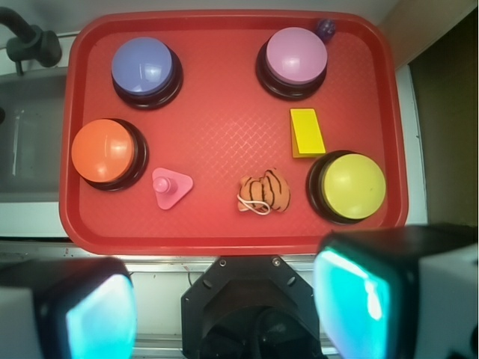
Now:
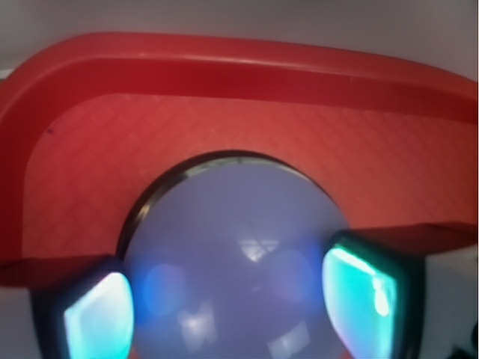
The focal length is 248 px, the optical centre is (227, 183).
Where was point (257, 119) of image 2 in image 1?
[157, 36]
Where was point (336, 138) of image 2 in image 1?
[185, 40]
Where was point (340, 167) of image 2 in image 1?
[186, 49]
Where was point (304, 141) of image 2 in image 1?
[173, 42]
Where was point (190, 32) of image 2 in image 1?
[132, 12]
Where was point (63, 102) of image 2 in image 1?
[97, 37]
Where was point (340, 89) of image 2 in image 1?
[183, 23]
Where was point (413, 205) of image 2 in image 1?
[216, 59]
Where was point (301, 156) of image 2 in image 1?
[172, 46]
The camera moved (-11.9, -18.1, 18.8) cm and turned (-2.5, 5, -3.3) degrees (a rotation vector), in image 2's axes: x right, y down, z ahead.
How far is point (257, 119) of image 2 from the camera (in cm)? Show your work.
Match in image 1: (157, 36)
Lens distortion: small
Without the rotation = (157, 36) rotated by (2.5, -5, 3.3) degrees = (140, 12)
Disparity in x = 140 - 257 = -117 px
Pixels from centre = 140 - 227 = -87 px
Depth = (focal length · move right - pixels from centre · move ahead) / disparity = (248 · (-11.9) - (-87) · 18.8) / (-117) = (-2951.2 - (-1635.6)) / (-117) = -1315.6 / (-117) = 11.2 cm
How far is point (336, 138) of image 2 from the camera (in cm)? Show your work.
Match in image 1: (185, 40)
Lens distortion: small
Without the rotation = (185, 40) rotated by (2.5, -5, 3.3) degrees = (170, 20)
Disparity in x = 170 - 336 = -166 px
Pixels from centre = 170 - 227 = -57 px
Depth = (focal length · move right - pixels from centre · move ahead) / disparity = (248 · (-11.9) - (-57) · 18.8) / (-166) = (-2951.2 - (-1071.6)) / (-166) = -1879.6 / (-166) = 11.3 cm
